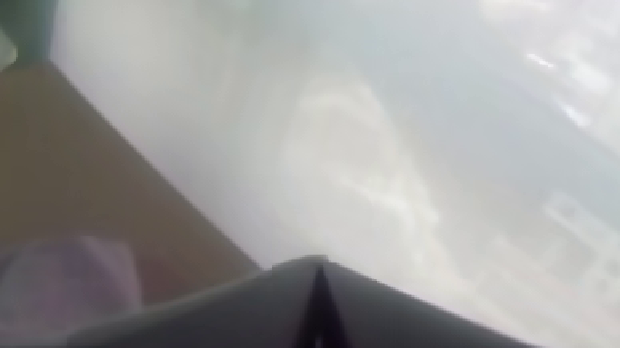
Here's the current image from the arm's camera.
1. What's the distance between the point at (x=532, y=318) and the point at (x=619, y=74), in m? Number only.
0.304
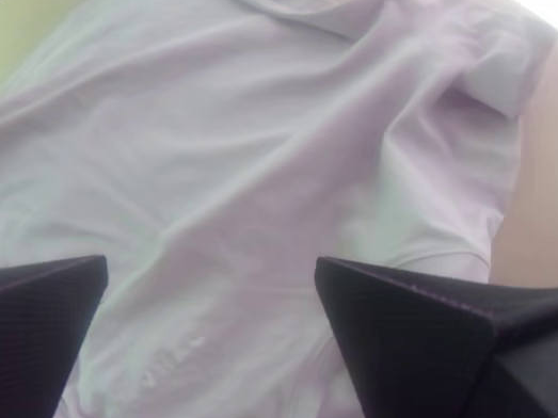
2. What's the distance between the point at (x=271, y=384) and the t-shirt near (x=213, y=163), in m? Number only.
0.181
